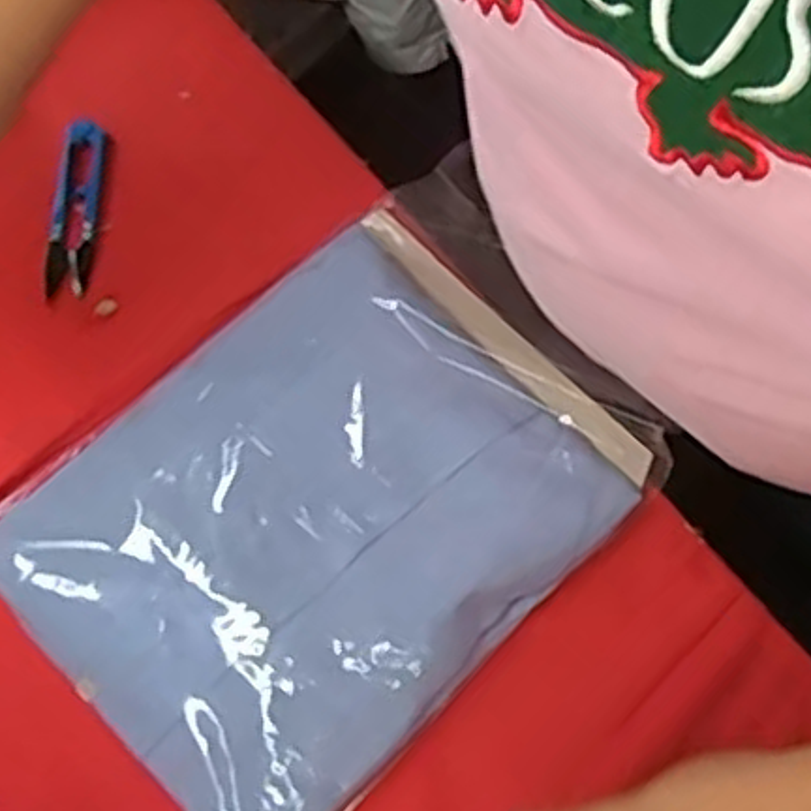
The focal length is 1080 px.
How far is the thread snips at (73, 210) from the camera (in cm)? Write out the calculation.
Endpoints: (80, 120), (56, 298)
Physical span ≈ 9.4 cm
Span in pixels = √((80 - 56)² + (298 - 120)²) = 180 px
Distance from the camera = focal length × physical span / span in pixels = 1080 × 9.4 / 180 = 56.4 cm
